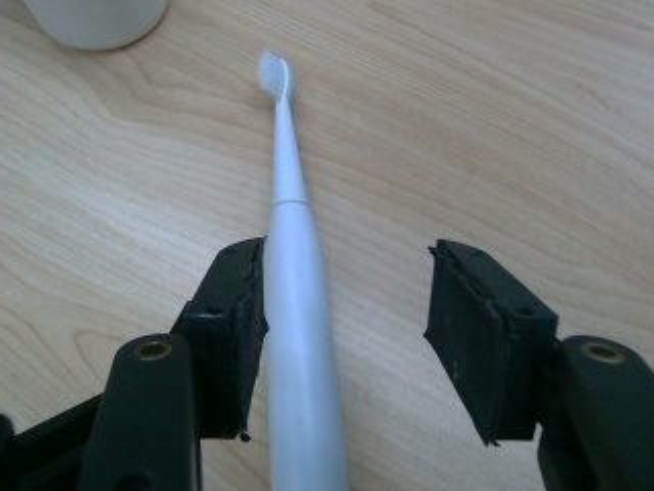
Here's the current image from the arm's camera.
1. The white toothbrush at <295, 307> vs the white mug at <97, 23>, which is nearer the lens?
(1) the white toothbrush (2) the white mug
1
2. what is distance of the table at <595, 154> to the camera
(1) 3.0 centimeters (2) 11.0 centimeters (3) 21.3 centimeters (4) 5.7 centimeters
3
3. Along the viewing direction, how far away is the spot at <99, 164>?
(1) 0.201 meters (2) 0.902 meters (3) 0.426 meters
1
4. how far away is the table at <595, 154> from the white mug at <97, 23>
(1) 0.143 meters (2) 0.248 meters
2
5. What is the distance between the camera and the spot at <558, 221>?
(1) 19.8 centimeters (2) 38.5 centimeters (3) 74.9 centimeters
1
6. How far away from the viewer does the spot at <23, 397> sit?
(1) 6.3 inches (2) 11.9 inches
1
